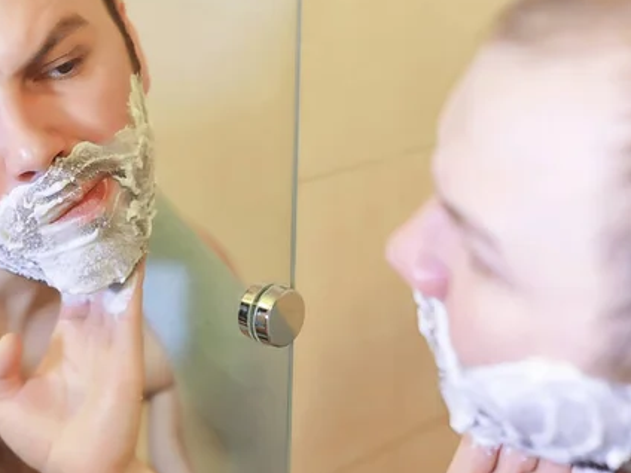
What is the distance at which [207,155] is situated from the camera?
699 mm

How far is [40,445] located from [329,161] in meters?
0.33

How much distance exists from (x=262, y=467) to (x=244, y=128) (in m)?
0.31

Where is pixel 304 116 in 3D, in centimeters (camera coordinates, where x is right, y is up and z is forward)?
(-1, 10, 76)

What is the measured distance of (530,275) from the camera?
44 cm

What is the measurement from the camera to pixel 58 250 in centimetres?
60

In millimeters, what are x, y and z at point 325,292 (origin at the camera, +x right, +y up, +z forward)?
(8, -48, 770)

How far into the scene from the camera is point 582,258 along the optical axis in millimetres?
426

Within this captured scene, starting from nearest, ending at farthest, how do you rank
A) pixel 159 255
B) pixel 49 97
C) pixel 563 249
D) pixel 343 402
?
pixel 563 249 → pixel 49 97 → pixel 159 255 → pixel 343 402

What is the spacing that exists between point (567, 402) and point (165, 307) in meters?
0.34

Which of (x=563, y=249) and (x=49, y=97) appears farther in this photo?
(x=49, y=97)

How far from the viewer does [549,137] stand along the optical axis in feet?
1.39

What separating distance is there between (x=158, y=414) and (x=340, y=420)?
0.61ft

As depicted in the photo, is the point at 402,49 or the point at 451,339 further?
the point at 402,49

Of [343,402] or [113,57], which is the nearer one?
[113,57]

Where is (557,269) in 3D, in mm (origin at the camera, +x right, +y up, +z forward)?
(117, -16, 434)

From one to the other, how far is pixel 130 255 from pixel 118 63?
139 millimetres

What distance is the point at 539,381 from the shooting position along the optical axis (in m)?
0.46

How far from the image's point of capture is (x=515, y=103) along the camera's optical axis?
1.43 ft

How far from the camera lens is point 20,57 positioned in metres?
0.54

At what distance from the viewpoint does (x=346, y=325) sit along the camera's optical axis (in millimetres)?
745

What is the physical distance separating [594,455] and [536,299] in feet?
0.30

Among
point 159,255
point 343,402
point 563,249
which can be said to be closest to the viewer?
point 563,249
